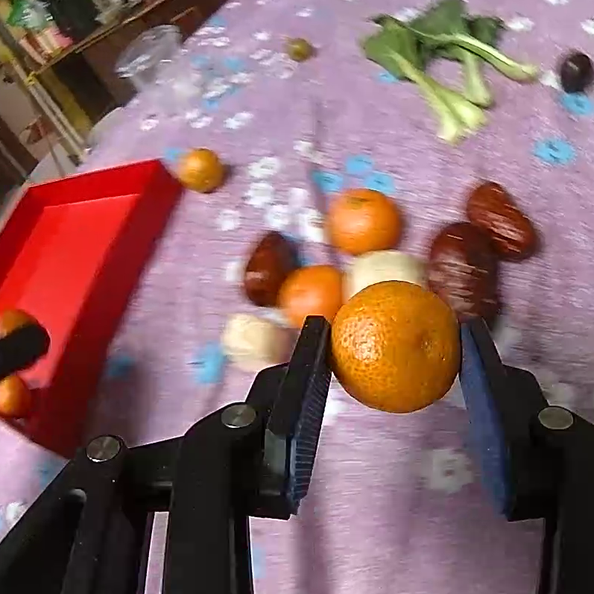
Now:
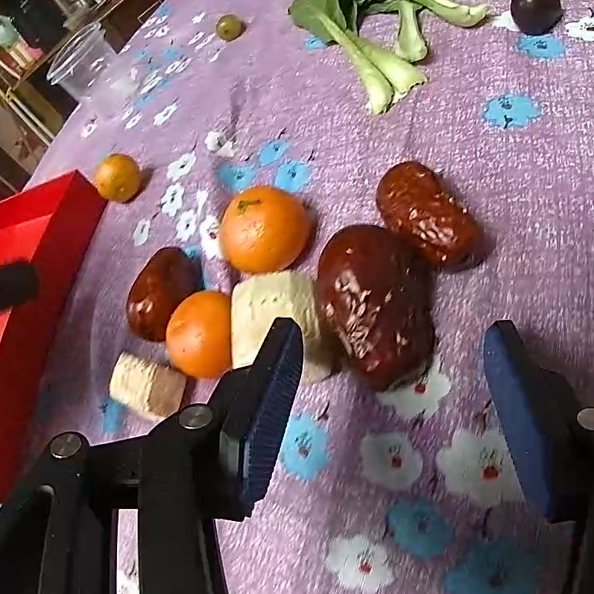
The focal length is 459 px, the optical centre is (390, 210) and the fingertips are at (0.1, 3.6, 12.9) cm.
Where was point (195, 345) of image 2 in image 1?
[314, 306]
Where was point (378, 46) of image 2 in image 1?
[447, 88]
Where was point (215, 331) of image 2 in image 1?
[332, 296]
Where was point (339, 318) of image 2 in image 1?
[447, 283]
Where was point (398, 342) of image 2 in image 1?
[486, 302]
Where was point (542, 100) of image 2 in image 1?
[578, 146]
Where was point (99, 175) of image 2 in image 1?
[186, 166]
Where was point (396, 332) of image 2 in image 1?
[483, 296]
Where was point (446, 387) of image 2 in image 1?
[513, 337]
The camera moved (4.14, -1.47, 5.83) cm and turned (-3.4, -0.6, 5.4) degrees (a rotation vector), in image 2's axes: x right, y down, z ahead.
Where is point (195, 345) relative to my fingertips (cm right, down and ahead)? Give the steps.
In image 1: (314, 306)
Lens distortion: too large to triangulate
Estimated depth ~ 15.0 cm
Right of the camera ~ -7.0 cm
Down from the camera ~ 4.9 cm
From the fingertips = (right, down, depth) - fingertips = (-7.0, 4.9, 15.0) - (0.1, 3.6, 12.9) = (-7.1, 1.3, 2.1) cm
Between the fingers? no
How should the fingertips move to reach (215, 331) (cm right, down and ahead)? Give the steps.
In image 1: (332, 296)
Lens distortion: too large to triangulate
Estimated depth ~ 15.1 cm
Right of the camera ~ -6.3 cm
Down from the camera ~ 4.3 cm
From the fingertips = (right, down, depth) - fingertips = (-6.3, 4.3, 15.1) - (0.1, 3.6, 12.9) = (-6.4, 0.7, 2.2) cm
Between the fingers? no
